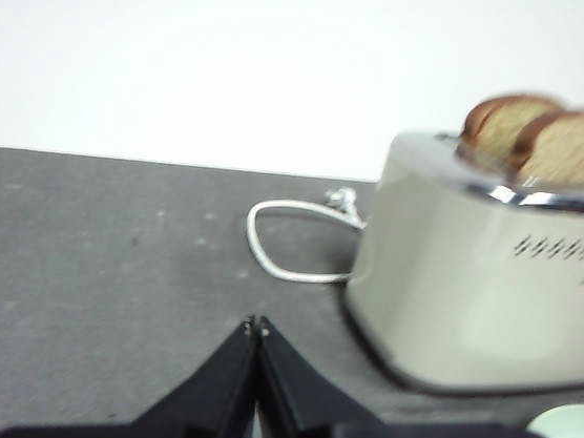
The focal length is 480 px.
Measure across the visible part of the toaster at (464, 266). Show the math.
Real span: about 19.7 cm
Opposite edges: (464, 146), (464, 391)
Span in pixels = 391 - 146 = 245 px
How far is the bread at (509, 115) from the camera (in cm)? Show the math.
Real span: about 6.8 cm
Opposite edges: (473, 147), (534, 95)
Span in pixels = sqrt((534 - 473)^2 + (147 - 95)^2) = 80 px
Depth = focal length * real span / span in pixels = 480 * 6.8 / 80 = 40.8 cm
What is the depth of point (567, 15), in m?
0.815
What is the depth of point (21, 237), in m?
0.515
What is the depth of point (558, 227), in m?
0.318
